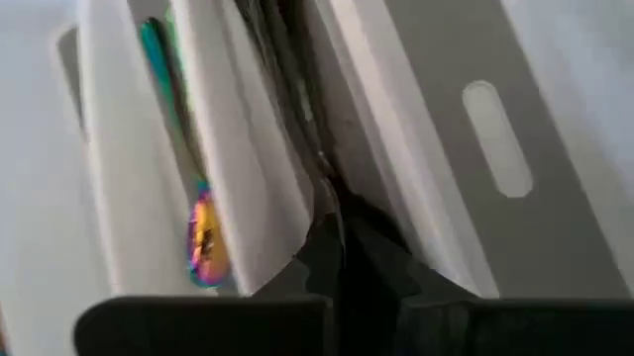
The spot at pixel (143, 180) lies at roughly 147 mm from the camera.
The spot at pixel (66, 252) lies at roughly 168 mm from the camera.
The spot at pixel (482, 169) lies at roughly 112 mm from the camera.
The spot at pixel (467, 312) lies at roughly 39 mm from the camera.
